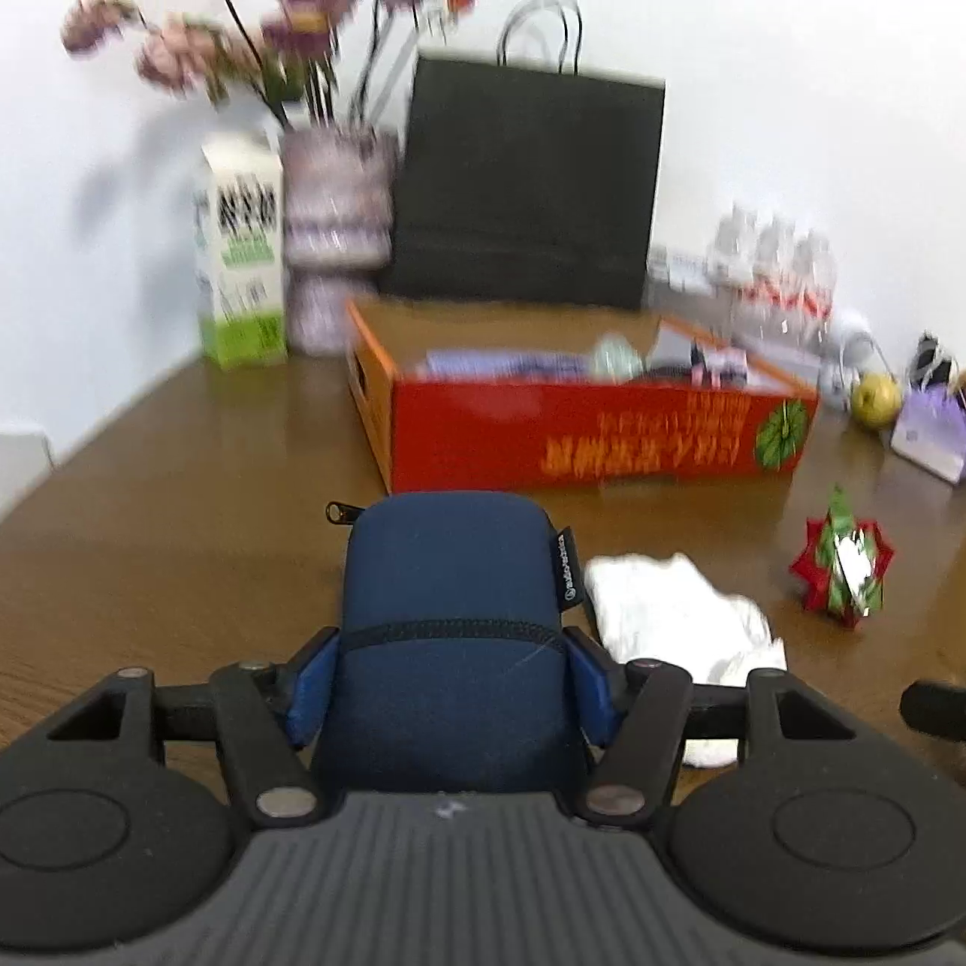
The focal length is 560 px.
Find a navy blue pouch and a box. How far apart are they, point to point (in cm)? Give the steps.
Navy blue pouch: pixel (453, 689), depth ≈ 11.9 cm
Box: pixel (239, 194), depth ≈ 43.8 cm
Difference in the image plane ≈ 38.0 cm
Depth difference = 43.8 − 11.9 = 31.9 cm
Distance = √(difference in the image plane² + depth difference²) = √(38.0² + 31.9²) = 49.6 cm
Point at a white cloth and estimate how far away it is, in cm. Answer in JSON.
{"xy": [657, 608], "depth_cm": 21.9}
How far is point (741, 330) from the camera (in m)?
0.606
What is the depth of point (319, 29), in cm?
33.4
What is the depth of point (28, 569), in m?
0.221
